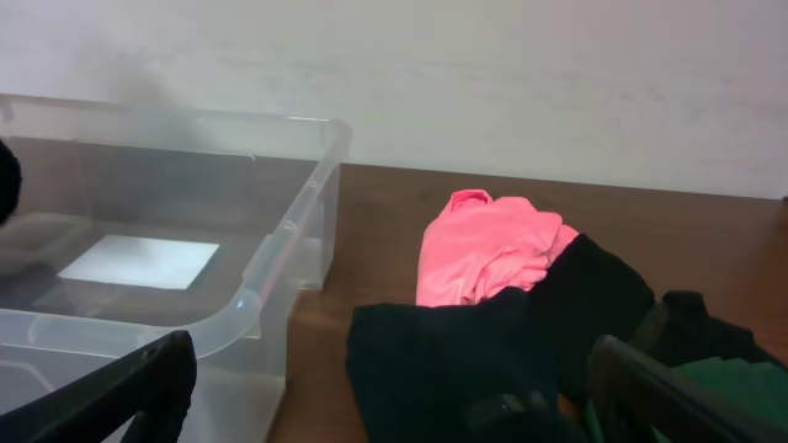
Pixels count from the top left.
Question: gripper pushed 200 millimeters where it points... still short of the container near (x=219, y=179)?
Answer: Yep.

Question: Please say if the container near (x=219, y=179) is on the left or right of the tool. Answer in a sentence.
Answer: Relative to my fingers, the container near (x=219, y=179) is on my left.

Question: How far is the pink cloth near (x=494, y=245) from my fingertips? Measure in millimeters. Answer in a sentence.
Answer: Right now, the pink cloth near (x=494, y=245) is 270 millimeters from the gripper tips.

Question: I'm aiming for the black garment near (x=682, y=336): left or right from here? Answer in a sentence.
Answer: To center on the black garment near (x=682, y=336), the arm must translate right.

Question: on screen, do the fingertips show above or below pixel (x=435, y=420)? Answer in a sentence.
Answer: In the camera image, the fingertips are above pixel (x=435, y=420).

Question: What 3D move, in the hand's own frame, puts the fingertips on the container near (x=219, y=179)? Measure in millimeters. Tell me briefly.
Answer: Move 172 millimeters left, 57 millimeters down and 305 millimeters forward.

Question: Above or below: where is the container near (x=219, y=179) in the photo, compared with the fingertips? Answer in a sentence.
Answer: In the photo, the container near (x=219, y=179) is above the fingertips.

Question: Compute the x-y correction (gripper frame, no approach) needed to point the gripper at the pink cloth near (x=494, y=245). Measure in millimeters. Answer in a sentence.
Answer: It's 89 millimeters right and 94 millimeters down in the gripper's frame.

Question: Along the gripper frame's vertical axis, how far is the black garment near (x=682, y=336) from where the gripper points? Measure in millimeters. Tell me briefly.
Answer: Move 109 millimeters down.

